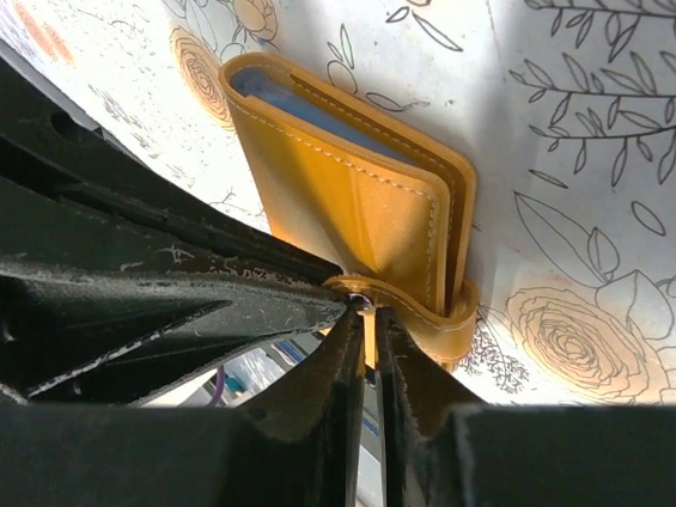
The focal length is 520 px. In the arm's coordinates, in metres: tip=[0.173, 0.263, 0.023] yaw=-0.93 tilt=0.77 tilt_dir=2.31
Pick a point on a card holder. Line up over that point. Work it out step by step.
Card holder: pixel (365, 185)
Spot straight below the gripper: (369, 315)
Offset right in the picture: about -0.007 m
Offset up in the picture: about 0.045 m
Picture right, in the arm's axes = (cos(yaw), sin(yaw)) = (cos(-0.93), sin(-0.93)) = (0.598, -0.802)
Picture up, in the arm's axes = (-sin(yaw), cos(yaw)) = (0.802, 0.598)
Move = offset right * picture right + offset up * picture up = -0.007 * (0.598, -0.802) + 0.045 * (0.802, 0.598) = (0.032, 0.033) m
Goal = tip + move = (0.173, 0.263) + (0.032, 0.033) = (0.205, 0.296) m
Length of the move = sqrt(0.032^2 + 0.033^2) = 0.046 m
Lined up to begin with (within 0.02 m)? 0.046 >= 0.02, so no
